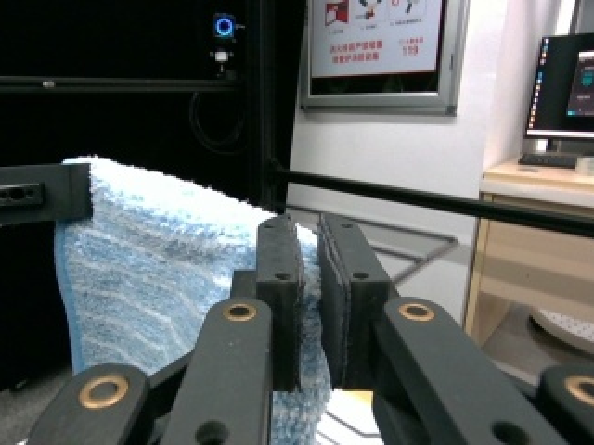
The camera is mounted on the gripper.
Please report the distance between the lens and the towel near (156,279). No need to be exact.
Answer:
The depth is 6 inches.
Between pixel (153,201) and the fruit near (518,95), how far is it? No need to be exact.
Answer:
The camera can't see the fruit from here.
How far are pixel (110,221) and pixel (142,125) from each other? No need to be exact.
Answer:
Somewhere around 50 inches.
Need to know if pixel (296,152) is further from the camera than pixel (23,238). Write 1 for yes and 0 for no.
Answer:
1
